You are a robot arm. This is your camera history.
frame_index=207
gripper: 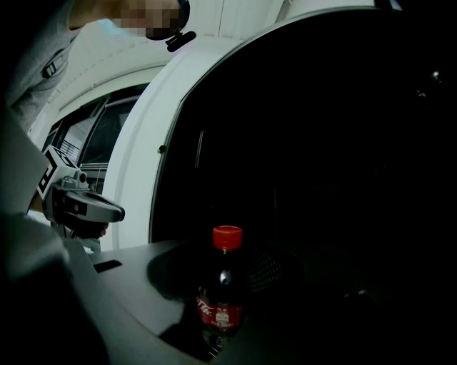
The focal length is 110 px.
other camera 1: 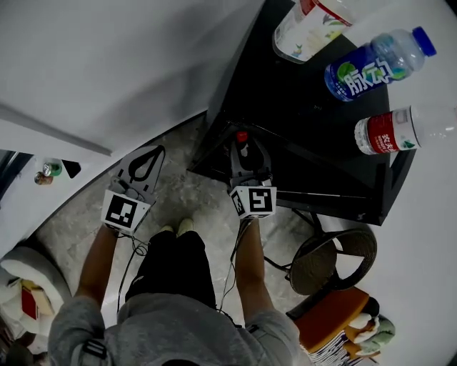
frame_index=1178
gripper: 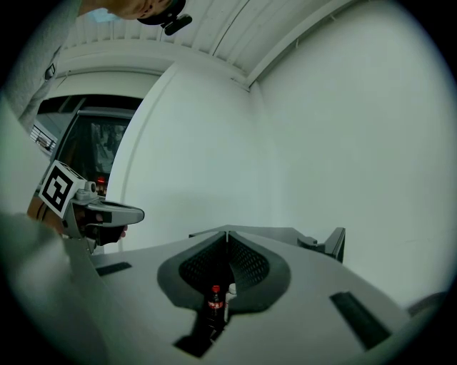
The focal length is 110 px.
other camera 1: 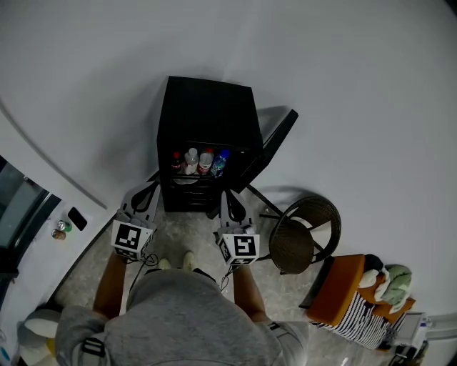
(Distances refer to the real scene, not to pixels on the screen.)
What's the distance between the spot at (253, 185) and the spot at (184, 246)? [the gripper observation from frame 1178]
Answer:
It comes to 82.6cm.
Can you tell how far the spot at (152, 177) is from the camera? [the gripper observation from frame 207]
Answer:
About 38.3cm.
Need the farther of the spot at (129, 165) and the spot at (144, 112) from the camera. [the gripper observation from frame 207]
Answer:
The spot at (144, 112) is the more distant one.
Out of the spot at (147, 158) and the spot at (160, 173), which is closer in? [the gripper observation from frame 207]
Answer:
The spot at (160, 173), it seems.
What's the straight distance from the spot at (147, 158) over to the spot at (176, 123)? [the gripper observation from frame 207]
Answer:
They're about 39.7cm apart.
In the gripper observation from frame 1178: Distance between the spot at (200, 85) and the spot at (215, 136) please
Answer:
Somewhere around 64.6cm.
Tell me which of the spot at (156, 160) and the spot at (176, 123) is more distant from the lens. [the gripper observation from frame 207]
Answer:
The spot at (156, 160).
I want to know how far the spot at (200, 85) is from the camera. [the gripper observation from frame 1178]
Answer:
Somewhere near 85.5cm.
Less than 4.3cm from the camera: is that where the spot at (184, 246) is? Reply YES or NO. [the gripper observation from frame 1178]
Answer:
NO
